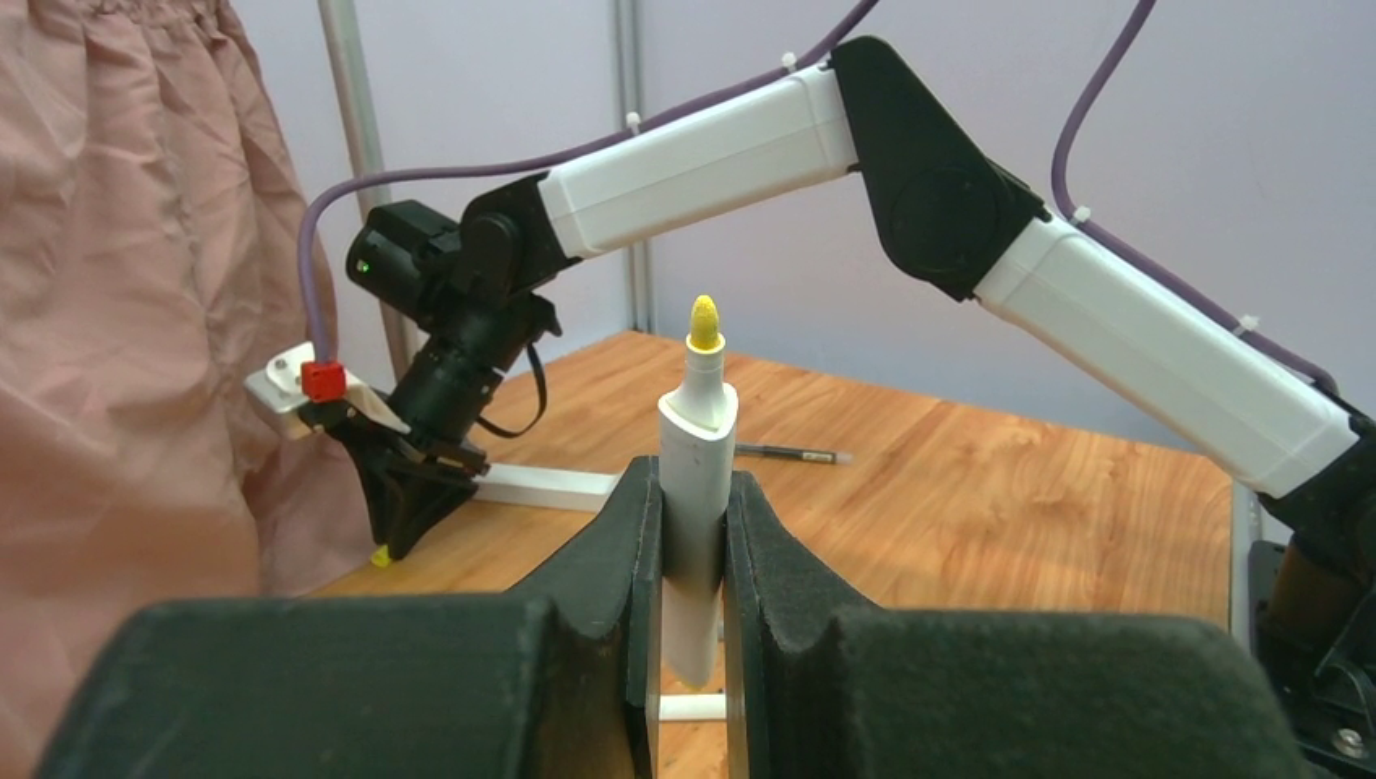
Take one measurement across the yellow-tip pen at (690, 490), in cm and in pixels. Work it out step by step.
Actual size ≈ 1.1 cm
Opposite edges: (662, 490), (729, 490)
Size in the image = 729 - 662 = 67 px
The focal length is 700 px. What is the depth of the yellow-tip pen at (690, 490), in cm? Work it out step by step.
Depth = focal length · actual size / size in the image = 700 · 1.1 / 67 = 11.5 cm
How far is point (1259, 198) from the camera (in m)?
0.596
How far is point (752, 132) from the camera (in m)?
0.364
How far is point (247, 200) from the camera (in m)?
0.426
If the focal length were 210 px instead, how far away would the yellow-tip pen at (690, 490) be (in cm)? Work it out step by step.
Depth = focal length · actual size / size in the image = 210 · 1.1 / 67 = 3.4 cm
